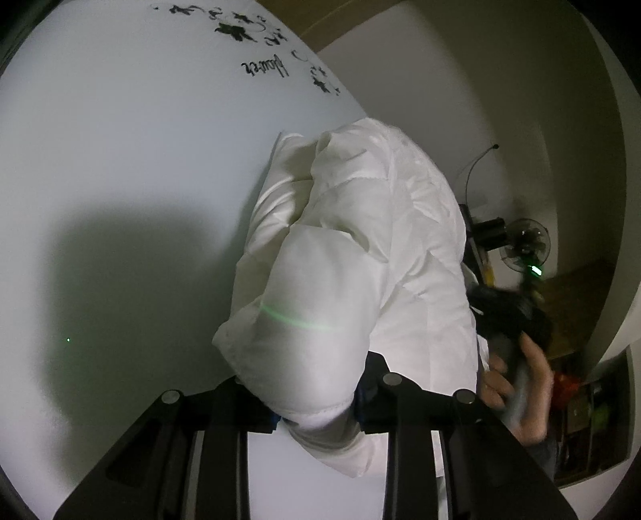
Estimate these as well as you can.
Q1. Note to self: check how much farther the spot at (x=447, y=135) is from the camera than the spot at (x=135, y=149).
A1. 46.8in

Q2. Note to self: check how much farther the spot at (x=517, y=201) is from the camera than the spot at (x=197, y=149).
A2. 48.9in

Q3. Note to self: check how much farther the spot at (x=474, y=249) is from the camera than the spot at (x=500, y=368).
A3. 44.7in

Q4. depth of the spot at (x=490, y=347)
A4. 9.3in

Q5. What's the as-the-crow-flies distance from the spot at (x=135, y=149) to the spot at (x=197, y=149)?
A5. 1.5in

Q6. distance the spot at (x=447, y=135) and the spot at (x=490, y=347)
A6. 61.1in

